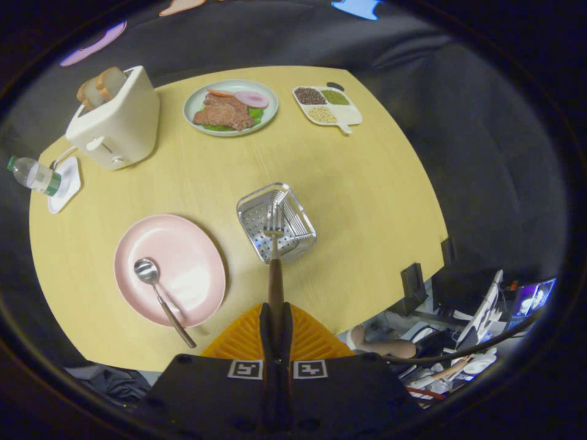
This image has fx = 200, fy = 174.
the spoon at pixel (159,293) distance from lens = 26.4 centimetres
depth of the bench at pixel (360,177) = 42.4 centimetres
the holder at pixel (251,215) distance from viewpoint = 31.3 centimetres
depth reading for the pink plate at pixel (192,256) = 29.3 centimetres
